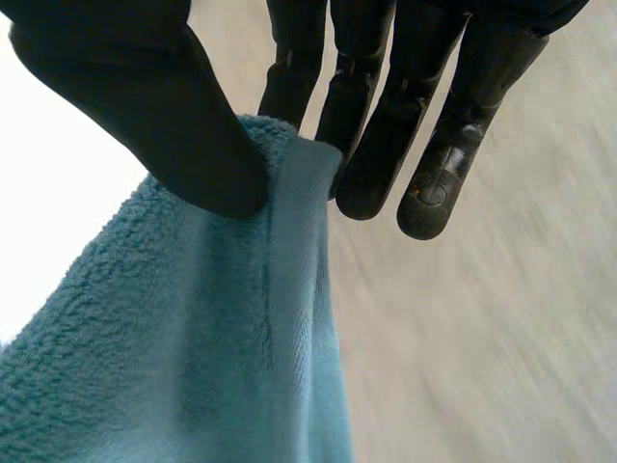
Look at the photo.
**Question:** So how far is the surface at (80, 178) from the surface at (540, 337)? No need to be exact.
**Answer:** 620 mm.

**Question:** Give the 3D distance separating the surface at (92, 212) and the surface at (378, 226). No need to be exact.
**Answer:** 392 mm.

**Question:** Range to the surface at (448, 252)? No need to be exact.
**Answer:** 523 mm.

